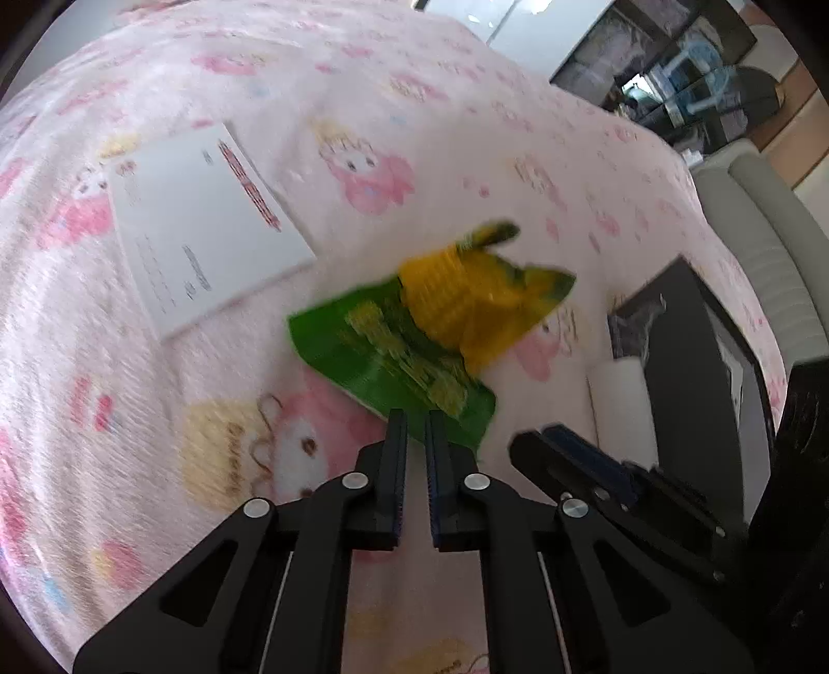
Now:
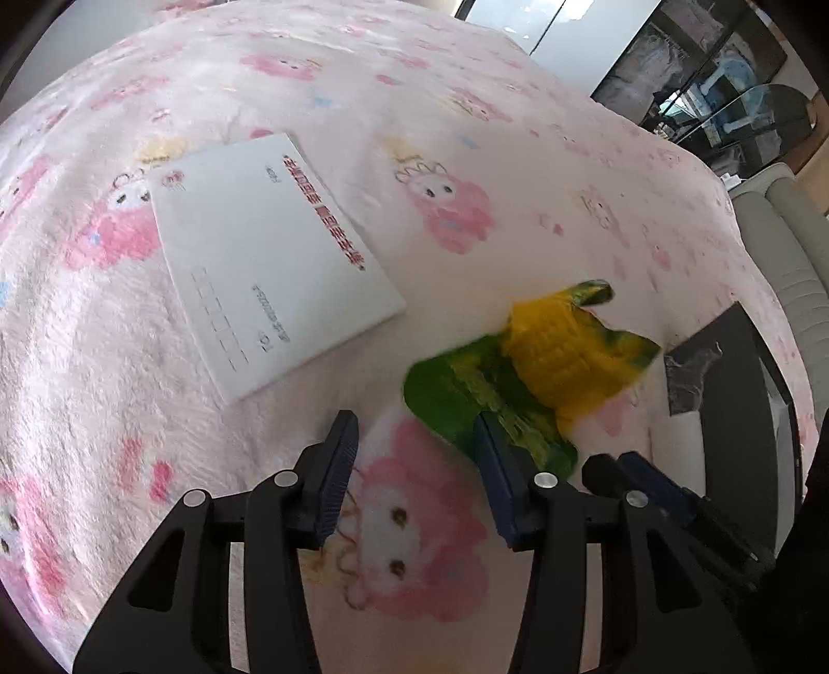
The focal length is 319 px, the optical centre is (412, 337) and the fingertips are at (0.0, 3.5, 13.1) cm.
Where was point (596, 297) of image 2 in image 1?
[495, 235]
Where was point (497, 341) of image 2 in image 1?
[395, 291]
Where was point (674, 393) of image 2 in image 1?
[619, 349]
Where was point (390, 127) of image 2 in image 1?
[320, 112]
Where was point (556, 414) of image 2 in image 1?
[463, 357]
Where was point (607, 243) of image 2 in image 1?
[540, 205]
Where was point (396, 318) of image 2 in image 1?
[307, 269]
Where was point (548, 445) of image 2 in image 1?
[464, 390]
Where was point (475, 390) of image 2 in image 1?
[376, 340]
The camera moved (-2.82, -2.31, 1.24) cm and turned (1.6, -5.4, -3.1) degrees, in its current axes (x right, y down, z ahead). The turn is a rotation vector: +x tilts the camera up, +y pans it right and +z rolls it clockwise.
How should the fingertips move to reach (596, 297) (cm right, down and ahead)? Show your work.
Same point in image 1: (495, 235)
Lens distortion: too large to triangulate
Depth by eye: about 13.5 cm
Right of the camera: about 8.9 cm
Down from the camera: about -2.0 cm
From the fingertips = (right, down, depth) - fingertips = (8.9, -2.0, 13.5) - (0.0, 3.5, 13.1) = (8.9, -5.5, 0.4) cm
If I closed now, would that point be between the fingertips? no
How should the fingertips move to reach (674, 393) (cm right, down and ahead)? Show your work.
Same point in image 1: (619, 349)
Lens distortion: too large to triangulate
Depth by eye: about 21.7 cm
Right of the camera: about 24.2 cm
Down from the camera: about 5.1 cm
From the fingertips = (right, down, depth) - fingertips = (24.2, 5.1, 21.7) - (0.0, 3.5, 13.1) = (24.2, 1.6, 8.6) cm
If I closed now, would that point be between the fingertips? no
